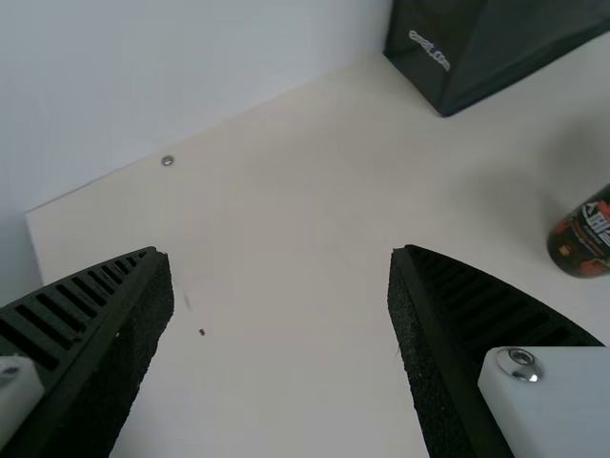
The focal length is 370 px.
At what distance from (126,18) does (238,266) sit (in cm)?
24.4

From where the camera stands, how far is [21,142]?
348 mm

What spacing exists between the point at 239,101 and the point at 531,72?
37.0 cm

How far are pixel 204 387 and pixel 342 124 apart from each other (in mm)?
324

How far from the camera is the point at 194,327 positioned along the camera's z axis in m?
0.364

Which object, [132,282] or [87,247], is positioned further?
[87,247]

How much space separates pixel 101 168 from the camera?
1.381 ft

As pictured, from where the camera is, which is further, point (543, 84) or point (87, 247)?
point (543, 84)

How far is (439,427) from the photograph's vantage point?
7.5 centimetres

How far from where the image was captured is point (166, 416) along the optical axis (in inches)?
13.16

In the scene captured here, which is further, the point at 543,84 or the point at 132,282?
the point at 543,84

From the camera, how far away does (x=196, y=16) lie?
1.102ft

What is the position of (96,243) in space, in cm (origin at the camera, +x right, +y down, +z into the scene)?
(-22.7, 2.2, 40.2)

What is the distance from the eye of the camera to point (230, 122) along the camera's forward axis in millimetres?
458

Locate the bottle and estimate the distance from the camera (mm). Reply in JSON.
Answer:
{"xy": [583, 238], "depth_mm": 328}

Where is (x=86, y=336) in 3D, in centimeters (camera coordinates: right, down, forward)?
(-4.7, 2.4, 7.9)

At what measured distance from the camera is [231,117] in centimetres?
46.0

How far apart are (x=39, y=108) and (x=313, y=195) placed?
0.271m
